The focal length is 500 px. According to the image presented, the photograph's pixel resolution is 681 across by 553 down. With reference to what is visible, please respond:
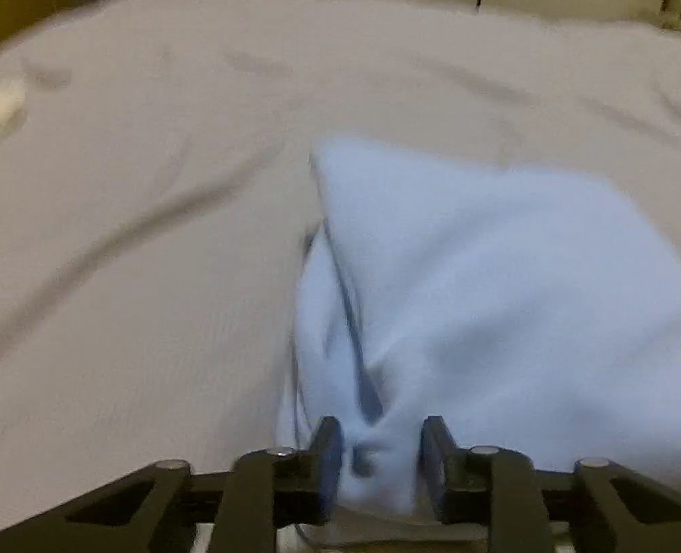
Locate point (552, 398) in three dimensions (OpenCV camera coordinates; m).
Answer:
(0.063, 0.036, 0.139)

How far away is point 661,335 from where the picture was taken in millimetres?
161

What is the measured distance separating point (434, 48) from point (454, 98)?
16.0 cm

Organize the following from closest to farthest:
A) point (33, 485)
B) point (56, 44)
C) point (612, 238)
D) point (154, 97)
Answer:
point (33, 485), point (612, 238), point (154, 97), point (56, 44)

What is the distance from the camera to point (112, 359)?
7.59 inches

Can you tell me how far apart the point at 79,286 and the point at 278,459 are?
175 mm

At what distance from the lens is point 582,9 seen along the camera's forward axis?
177.7cm

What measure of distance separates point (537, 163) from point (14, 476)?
0.431 meters

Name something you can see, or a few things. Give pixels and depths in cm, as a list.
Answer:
- grey bed cover (121, 283): 23.1 cm
- light blue garment (526, 297): 17.0 cm

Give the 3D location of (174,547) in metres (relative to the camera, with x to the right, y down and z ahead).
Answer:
(-0.030, 0.046, 0.076)

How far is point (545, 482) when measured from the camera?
8.8 cm

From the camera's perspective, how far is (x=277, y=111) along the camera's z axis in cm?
41.7

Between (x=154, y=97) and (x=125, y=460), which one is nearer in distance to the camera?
(x=125, y=460)

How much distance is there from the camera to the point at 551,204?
0.230m

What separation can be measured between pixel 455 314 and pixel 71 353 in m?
0.156

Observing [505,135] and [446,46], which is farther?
[446,46]

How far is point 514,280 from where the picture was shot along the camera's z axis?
178 mm

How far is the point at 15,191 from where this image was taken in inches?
11.85
